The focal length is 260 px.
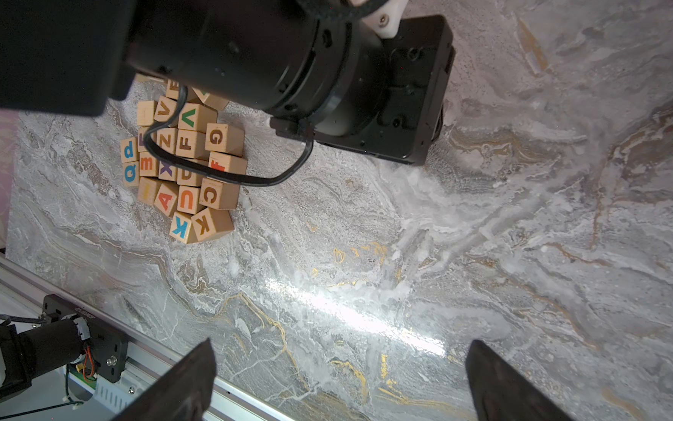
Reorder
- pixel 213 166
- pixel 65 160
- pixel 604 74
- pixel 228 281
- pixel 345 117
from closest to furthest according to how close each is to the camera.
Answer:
pixel 345 117 → pixel 604 74 → pixel 213 166 → pixel 228 281 → pixel 65 160

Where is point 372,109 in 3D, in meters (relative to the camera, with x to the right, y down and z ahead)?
(0.020, -0.052, 0.140)

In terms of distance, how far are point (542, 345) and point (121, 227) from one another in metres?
0.538

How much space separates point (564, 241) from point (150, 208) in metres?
0.483

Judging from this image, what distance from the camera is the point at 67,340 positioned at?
0.380 metres

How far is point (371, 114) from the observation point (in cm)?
14.3

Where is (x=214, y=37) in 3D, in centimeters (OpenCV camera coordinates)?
(-3.6, -4.7, 7.5)

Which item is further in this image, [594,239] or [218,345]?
[218,345]

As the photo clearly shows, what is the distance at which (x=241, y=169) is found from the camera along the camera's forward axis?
307 mm

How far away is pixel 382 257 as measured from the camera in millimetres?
264

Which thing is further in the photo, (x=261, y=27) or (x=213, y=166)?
(x=213, y=166)

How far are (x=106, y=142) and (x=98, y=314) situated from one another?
255 mm

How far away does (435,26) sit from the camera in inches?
5.03

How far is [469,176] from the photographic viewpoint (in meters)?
0.238

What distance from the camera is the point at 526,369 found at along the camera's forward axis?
0.225 m

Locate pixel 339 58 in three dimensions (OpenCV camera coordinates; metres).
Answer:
(0.001, -0.060, 0.109)

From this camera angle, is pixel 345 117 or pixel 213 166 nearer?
pixel 345 117

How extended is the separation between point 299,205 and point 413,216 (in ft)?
0.411

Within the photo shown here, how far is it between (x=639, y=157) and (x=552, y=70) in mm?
91

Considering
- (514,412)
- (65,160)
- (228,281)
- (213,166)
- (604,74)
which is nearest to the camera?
(514,412)

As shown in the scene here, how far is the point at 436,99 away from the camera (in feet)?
0.464

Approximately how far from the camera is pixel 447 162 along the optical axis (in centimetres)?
24.3

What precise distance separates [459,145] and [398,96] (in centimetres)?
13.0
